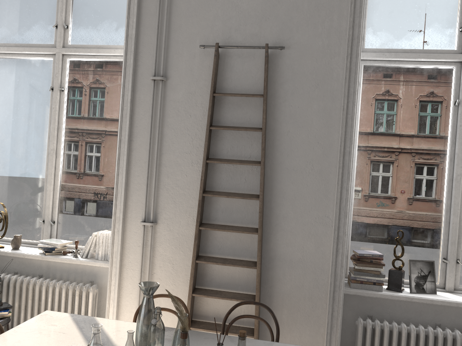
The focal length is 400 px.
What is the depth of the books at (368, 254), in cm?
327.8
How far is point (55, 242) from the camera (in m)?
3.728
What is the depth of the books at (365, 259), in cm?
327.0
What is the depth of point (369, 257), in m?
3.258
